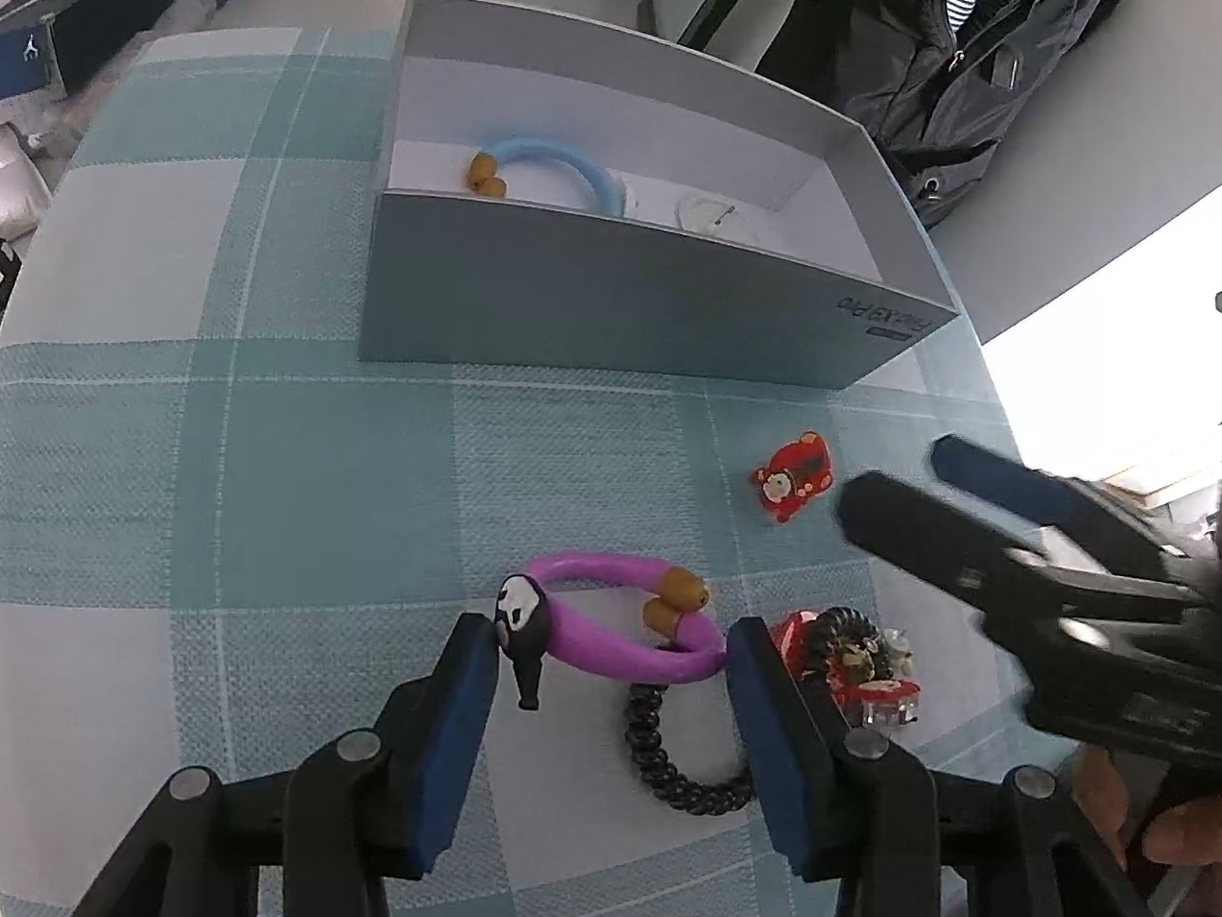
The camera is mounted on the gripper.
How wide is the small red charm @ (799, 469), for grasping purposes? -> 1.9 cm
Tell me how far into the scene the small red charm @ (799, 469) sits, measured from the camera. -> 17.6 cm
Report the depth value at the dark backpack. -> 34.4 cm
